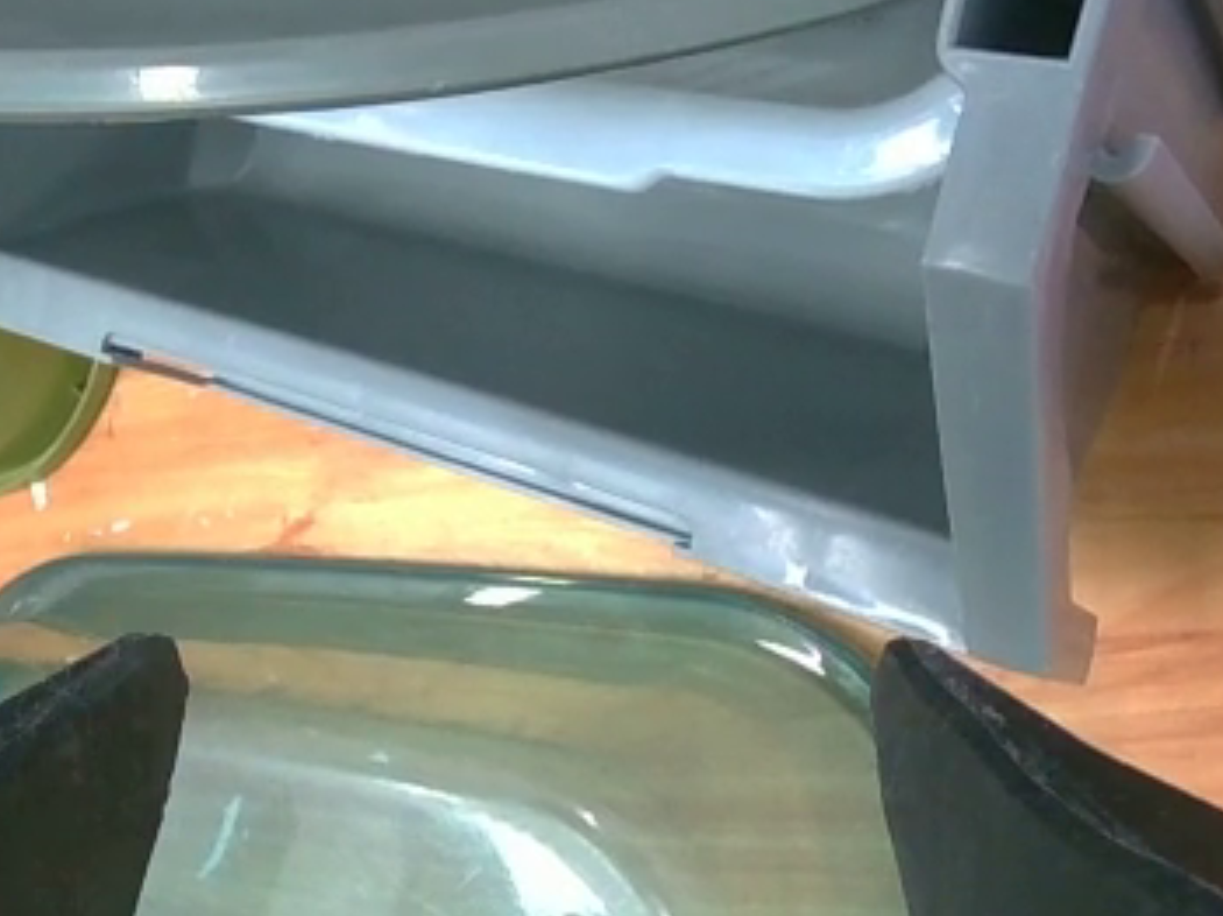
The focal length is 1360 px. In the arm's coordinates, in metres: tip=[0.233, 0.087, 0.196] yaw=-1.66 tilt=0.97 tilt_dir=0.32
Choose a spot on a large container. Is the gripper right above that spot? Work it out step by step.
Large container: at (826, 365)
Where the gripper would land: (830, 608)
Offset right in the image ~ -0.021 m
Offset up in the image ~ 0.048 m
Image right, in the arm's axes = (cos(yaw), sin(yaw)) = (cos(-1.66), sin(-1.66)) = (-0.089, -0.996)
Image up, in the arm's axes = (-sin(yaw), cos(yaw)) = (0.996, -0.089)
Move = offset right * image right + offset up * image up = -0.021 * (-0.089, -0.996) + 0.048 * (0.996, -0.089) = (0.050, 0.017) m
Goal = tip + move = (0.233, 0.087) + (0.050, 0.017) = (0.283, 0.104) m
Length of the move = sqrt(0.050**2 + 0.017**2) = 0.053 m
Lined up (within 0.02 m)? 0.053 >= 0.02, so no
